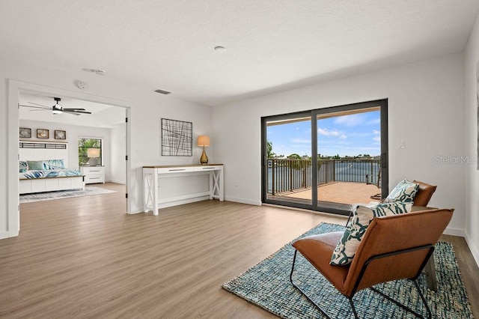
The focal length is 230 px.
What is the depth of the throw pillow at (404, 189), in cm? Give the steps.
Edge pixels: (384, 201), (419, 185)
Real span ≈ 40.0 cm
Span in the image = √((419 − 384)² + (201 − 185)²) = 38 px
Depth = focal length × real span ÷ span in the image = 230 × 40.0 ÷ 38 = 242.1 cm
